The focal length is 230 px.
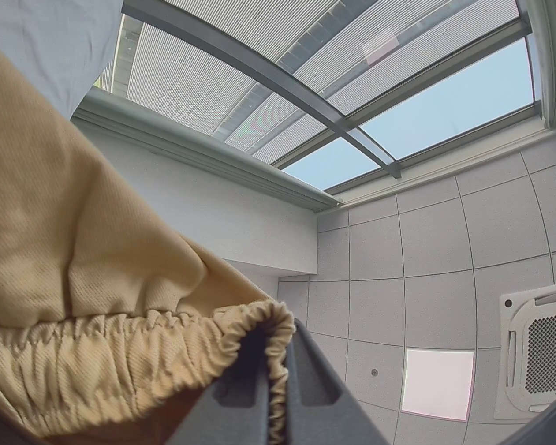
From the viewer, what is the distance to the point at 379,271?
2.198 metres

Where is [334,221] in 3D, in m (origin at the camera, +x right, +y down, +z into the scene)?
(0.711, -0.006, 2.856)

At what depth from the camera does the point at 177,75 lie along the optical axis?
1184mm

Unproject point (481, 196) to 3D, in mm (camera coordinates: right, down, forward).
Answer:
(1713, -173, 1532)

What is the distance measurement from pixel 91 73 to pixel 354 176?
249.3 centimetres

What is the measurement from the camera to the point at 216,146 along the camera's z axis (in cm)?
174.2

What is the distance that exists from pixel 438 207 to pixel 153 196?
99.58 inches

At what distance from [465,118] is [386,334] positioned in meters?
2.037

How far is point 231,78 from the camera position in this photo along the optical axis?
1230mm

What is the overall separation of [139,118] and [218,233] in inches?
47.81

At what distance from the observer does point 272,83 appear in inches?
47.89

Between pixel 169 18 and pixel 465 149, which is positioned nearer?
pixel 169 18

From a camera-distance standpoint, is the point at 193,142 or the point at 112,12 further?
the point at 193,142

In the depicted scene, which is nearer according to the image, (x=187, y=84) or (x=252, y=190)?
(x=187, y=84)

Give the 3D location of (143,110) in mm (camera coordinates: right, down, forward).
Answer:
(-973, -792, 1365)

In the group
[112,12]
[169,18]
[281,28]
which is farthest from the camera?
[281,28]

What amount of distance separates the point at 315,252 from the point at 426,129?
1.914m

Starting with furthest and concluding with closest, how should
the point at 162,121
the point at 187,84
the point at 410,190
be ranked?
the point at 410,190
the point at 162,121
the point at 187,84

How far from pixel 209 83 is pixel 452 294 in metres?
2.413

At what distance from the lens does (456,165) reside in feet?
5.636

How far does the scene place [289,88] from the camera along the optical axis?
1.287 m

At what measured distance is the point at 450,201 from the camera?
175.7cm

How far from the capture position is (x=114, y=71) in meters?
1.079
